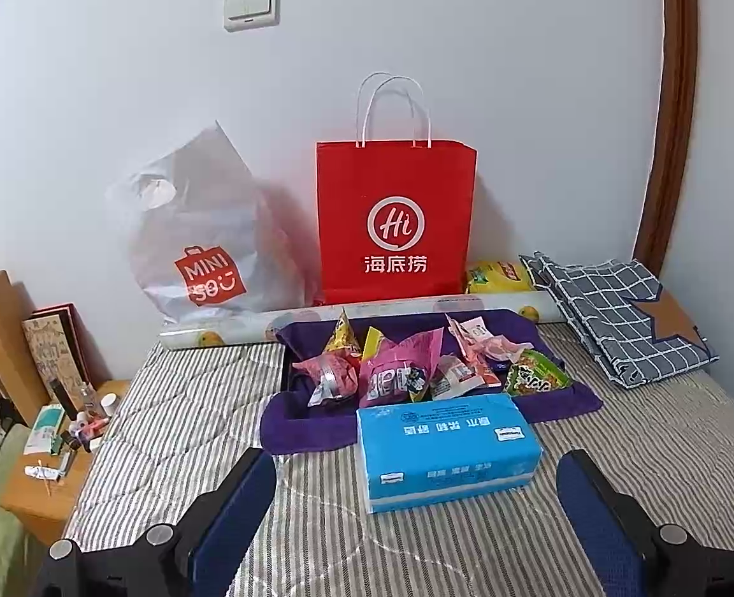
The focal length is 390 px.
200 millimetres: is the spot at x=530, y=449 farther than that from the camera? Yep.
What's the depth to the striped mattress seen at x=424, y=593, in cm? 23.2 centimetres.
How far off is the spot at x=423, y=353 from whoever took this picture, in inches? 17.0 inches.
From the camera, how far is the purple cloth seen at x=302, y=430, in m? 0.366 metres.
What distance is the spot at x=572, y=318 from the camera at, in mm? 554 millimetres.
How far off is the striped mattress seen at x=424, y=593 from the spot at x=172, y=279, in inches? 20.6 inches.
